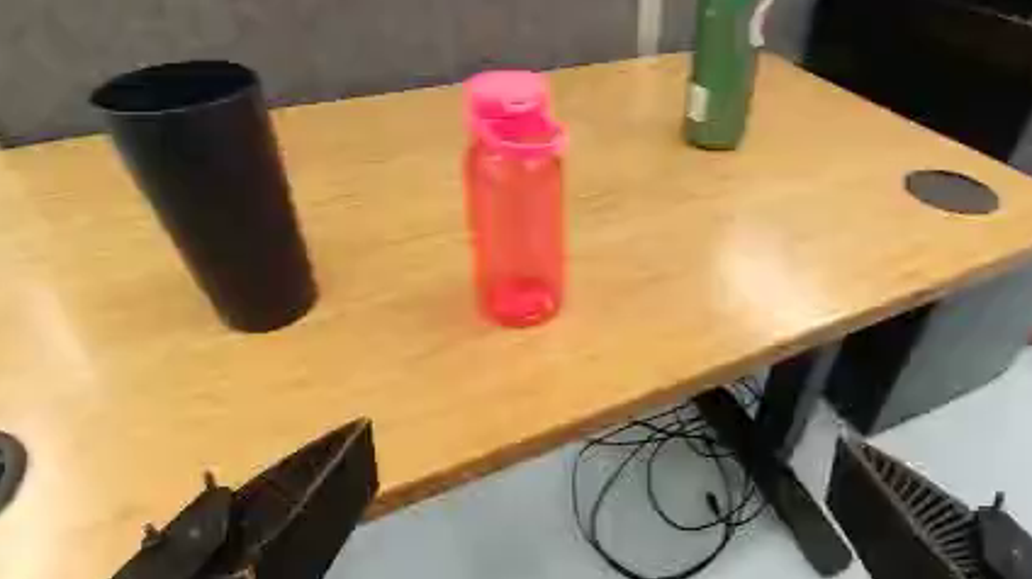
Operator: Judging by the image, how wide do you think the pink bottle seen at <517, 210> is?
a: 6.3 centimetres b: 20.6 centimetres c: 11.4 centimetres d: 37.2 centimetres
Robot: a
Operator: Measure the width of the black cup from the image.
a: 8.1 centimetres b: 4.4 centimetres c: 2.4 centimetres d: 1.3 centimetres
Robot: a
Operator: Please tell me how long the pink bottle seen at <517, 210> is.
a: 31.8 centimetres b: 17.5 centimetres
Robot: b
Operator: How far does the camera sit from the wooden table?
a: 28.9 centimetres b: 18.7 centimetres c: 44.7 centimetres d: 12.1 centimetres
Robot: c
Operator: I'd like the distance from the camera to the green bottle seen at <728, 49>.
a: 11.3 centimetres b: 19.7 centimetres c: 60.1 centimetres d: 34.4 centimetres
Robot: c
